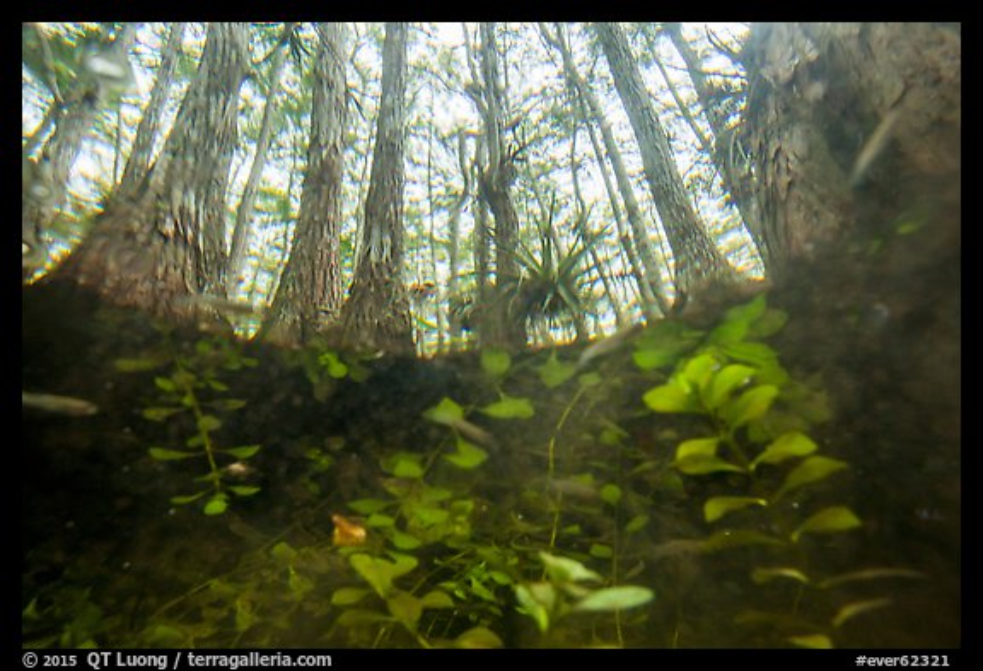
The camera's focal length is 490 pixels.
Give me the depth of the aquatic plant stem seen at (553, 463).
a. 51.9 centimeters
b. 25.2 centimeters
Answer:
b
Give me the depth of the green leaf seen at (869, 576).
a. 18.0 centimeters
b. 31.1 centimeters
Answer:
a
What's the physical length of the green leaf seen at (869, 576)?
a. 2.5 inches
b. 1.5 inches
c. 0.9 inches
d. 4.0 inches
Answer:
b
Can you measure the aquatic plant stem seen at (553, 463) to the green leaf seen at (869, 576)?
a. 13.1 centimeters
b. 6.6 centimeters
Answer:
a
